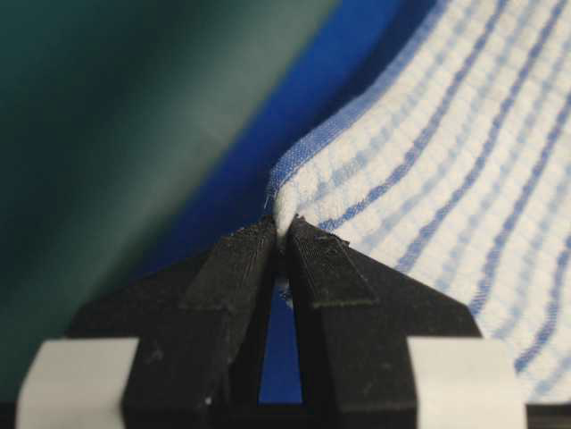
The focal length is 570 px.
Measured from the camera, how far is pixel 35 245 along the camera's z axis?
0.739ft

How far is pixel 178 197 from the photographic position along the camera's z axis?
0.241m

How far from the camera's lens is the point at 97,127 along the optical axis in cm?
24.2

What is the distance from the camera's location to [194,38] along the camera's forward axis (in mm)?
260

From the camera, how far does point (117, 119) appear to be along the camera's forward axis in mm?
244

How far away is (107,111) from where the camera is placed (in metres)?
0.245

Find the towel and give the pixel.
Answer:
(446,134)
